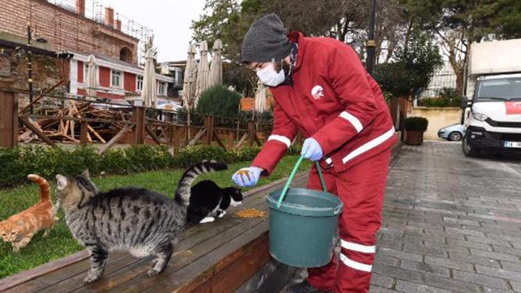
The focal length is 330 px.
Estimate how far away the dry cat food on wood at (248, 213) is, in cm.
343.8
